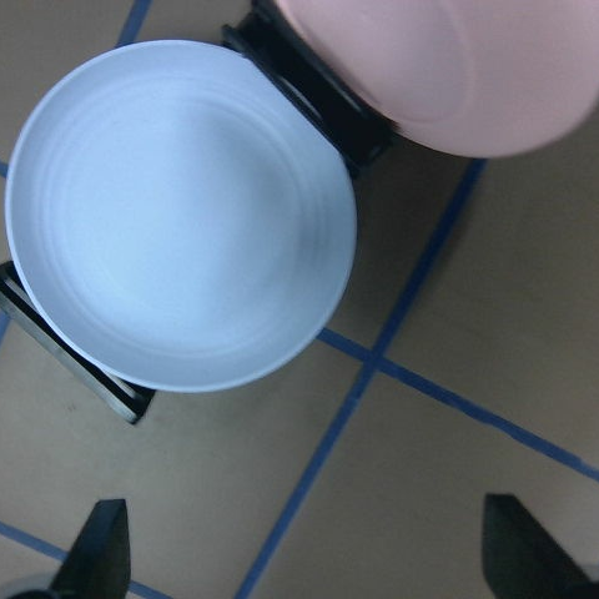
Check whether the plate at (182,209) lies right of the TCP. no
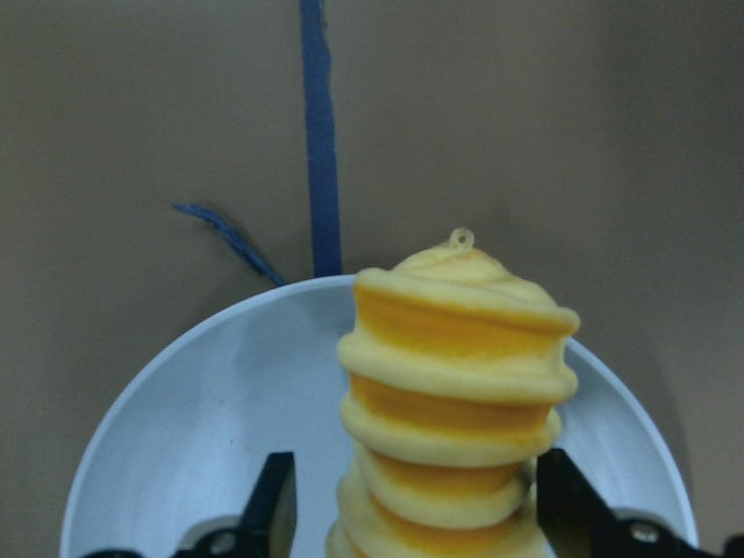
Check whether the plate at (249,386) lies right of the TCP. no
